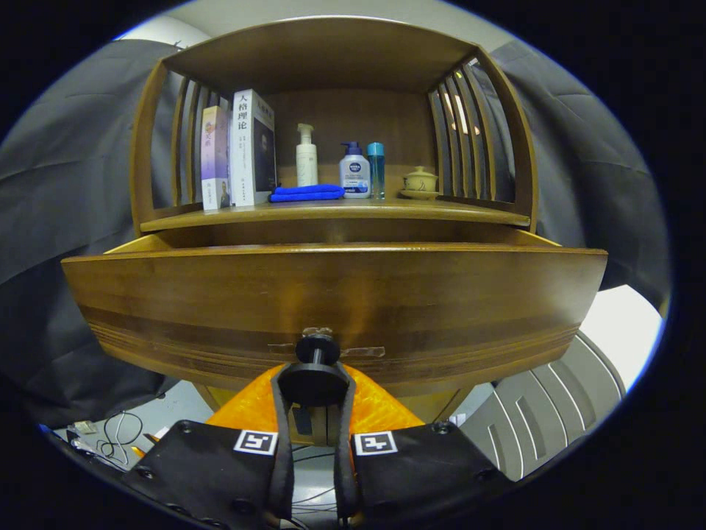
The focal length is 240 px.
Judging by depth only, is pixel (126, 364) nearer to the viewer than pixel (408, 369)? no
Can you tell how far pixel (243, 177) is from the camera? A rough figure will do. about 35 centimetres
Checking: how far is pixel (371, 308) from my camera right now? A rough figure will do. about 14 centimetres
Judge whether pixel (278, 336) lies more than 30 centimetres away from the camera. no
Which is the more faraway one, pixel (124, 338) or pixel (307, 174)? pixel (307, 174)
